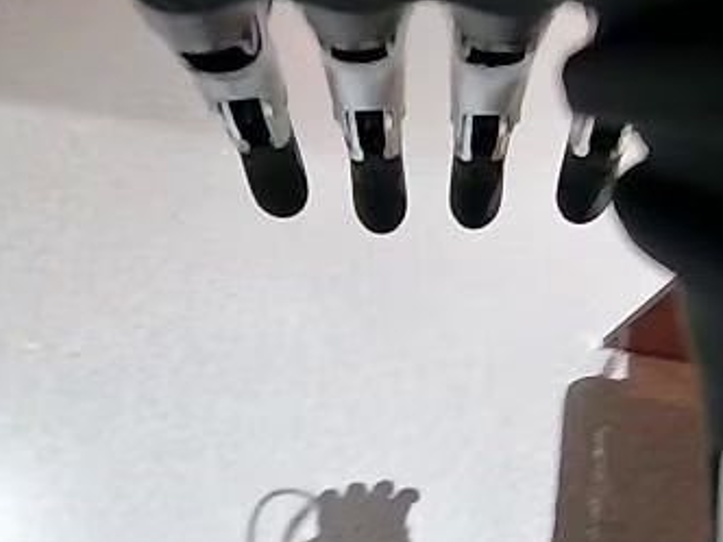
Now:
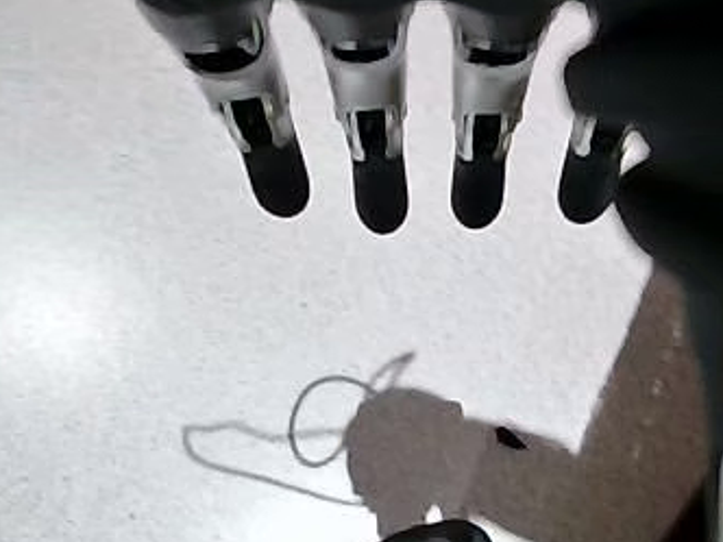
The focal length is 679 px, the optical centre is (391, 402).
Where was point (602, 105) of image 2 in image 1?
on the gripper
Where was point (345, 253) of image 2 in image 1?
[280, 499]
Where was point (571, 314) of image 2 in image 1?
[500, 514]
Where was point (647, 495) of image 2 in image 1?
out of view
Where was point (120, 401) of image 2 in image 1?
out of view
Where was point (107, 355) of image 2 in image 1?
out of view
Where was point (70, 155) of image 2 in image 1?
out of view
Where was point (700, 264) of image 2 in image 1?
on the gripper
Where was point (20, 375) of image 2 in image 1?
out of view
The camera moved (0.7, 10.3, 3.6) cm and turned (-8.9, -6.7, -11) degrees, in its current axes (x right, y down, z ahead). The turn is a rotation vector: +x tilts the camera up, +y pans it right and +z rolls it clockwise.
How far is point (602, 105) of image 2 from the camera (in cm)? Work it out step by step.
Same point in image 1: it moves with the camera, so can't triangulate
Depth: about 6.7 cm
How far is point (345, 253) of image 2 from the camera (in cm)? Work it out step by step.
Same point in image 1: (280, 499)
Lens distortion: small
Without the rotation = (280, 499) rotated by (8.9, 6.7, 11) degrees = (355, 378)
Parallax in y = 378 - 253 = 125 px
Pixels from centre = 378 - 402 = -24 px
Depth = (focal length * move down - pixels from centre * move ahead) / parallax = (679 * 10.3 - (-24) * 3.6) / 125 = (6993.7 - (-86.4)) / 125 = 7080.1 / 125 = 56.6 cm
